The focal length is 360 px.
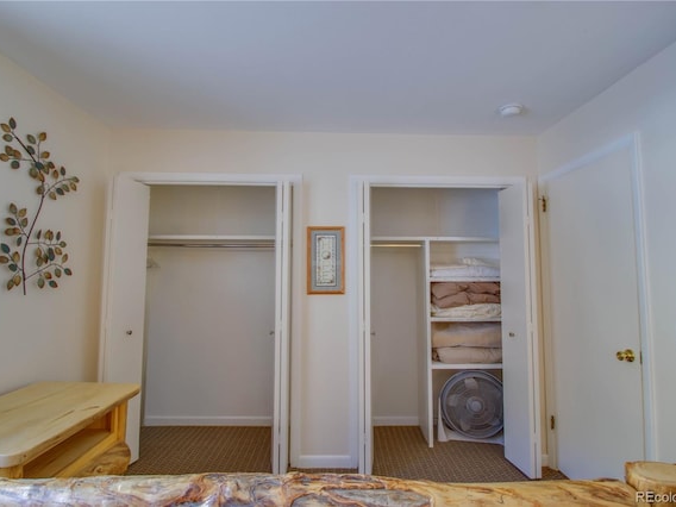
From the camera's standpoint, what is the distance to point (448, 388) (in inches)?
119

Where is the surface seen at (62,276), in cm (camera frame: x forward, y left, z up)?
(210, 165, -14)

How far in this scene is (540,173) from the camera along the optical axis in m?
2.66

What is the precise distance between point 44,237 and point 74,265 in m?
0.31

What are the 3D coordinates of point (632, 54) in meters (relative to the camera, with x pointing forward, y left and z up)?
(1.71, -1.39, 0.94)

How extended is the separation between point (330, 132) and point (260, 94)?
2.26 ft

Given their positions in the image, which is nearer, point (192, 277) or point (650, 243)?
point (650, 243)

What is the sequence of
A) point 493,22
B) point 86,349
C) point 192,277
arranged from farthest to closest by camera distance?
1. point 192,277
2. point 86,349
3. point 493,22

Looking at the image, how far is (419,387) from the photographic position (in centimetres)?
321

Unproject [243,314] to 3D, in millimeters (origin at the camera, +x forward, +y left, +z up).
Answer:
(3249, 870, -561)

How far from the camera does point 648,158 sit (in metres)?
1.76

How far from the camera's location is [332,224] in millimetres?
2609

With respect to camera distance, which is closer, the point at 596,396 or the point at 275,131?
the point at 596,396

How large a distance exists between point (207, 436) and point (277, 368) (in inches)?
48.9

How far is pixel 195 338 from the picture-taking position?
10.6 ft

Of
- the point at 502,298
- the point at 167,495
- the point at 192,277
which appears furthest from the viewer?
the point at 192,277

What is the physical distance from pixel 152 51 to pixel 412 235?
2408 millimetres

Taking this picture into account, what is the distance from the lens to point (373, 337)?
10.8 feet

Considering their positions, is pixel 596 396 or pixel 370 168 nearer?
pixel 596 396

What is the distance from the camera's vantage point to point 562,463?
2.41 m

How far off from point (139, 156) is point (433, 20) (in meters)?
2.15

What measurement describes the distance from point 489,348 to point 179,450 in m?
2.61

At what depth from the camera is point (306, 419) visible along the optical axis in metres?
2.52
